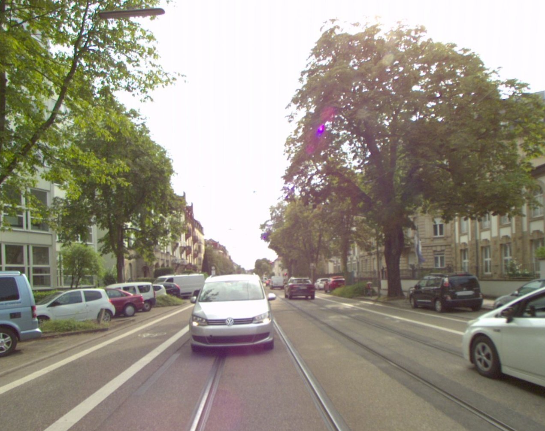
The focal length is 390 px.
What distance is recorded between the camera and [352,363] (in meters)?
7.17

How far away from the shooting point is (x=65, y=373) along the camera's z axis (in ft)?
22.7

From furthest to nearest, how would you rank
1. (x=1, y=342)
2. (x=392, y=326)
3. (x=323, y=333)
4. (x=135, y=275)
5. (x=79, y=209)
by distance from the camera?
(x=135, y=275), (x=79, y=209), (x=392, y=326), (x=323, y=333), (x=1, y=342)

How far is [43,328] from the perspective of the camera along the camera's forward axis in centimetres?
1155

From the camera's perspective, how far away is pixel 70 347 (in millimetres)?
9469

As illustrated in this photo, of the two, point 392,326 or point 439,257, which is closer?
point 392,326

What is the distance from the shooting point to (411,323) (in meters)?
13.4

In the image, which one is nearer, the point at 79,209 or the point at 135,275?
the point at 79,209

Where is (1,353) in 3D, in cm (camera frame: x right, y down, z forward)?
(-611, 303, 792)

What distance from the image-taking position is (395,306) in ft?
69.5

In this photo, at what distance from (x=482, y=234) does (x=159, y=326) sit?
93.1 feet

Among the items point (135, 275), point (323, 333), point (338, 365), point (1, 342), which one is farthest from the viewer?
point (135, 275)

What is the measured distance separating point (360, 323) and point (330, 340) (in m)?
3.80

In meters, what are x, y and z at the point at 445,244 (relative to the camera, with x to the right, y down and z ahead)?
(19.29, 3.58, 45.94)

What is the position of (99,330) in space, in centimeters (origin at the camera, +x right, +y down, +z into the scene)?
(-573, 375, 1201)

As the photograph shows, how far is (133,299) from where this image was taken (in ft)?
58.1

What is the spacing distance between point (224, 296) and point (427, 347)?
16.2 feet

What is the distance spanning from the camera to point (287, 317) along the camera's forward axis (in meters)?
15.9

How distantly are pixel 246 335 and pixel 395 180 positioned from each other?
65.8 feet

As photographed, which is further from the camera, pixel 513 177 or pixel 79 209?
pixel 79 209

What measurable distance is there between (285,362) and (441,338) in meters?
5.01

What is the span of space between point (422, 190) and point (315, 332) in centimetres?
1206

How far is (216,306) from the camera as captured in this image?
8436 millimetres
